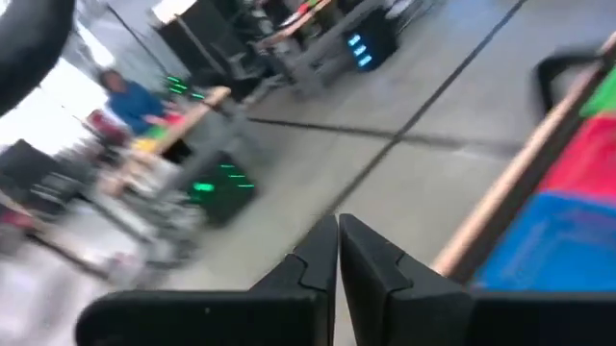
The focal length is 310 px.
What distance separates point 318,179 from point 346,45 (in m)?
1.679

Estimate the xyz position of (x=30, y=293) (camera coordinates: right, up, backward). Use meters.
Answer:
(-2.735, -1.153, -3.018)

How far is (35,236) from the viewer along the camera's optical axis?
2.800 m

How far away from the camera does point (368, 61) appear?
3.269 meters

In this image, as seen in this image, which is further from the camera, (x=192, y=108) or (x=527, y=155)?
(x=192, y=108)

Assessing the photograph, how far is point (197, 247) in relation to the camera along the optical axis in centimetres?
268.6

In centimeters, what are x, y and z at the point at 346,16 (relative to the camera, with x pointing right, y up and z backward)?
(39.8, 171.4, -333.8)

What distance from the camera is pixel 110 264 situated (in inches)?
116.71

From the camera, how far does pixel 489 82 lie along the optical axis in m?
2.078

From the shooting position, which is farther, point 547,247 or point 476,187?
point 476,187

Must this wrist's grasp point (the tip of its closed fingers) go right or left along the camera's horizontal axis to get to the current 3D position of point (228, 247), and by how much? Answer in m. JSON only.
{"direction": "left", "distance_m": 0.639}

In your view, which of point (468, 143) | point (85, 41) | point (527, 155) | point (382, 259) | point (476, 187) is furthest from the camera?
point (85, 41)

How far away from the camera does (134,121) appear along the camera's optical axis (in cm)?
271.4

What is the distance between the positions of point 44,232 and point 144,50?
7.315ft

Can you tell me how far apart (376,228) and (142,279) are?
226.4 cm

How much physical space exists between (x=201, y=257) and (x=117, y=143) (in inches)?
52.70

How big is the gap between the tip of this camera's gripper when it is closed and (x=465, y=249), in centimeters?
28.1

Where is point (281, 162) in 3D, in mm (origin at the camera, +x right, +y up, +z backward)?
(-271, 123, -2973)

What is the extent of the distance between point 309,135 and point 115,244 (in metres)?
2.242

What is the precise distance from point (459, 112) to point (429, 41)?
142.7 centimetres

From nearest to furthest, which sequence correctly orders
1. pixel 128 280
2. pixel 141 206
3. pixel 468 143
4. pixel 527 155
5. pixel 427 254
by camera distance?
pixel 527 155 < pixel 427 254 < pixel 468 143 < pixel 141 206 < pixel 128 280

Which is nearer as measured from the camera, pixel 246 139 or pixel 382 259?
pixel 382 259

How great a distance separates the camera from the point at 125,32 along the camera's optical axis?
3.562 m

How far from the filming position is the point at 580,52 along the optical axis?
41.5cm

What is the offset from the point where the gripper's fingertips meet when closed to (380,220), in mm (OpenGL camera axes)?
(379, -228, -1610)

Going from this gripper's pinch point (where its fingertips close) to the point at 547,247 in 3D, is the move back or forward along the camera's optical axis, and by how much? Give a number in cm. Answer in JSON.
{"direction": "forward", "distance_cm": 18.3}

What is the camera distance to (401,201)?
1.734 metres
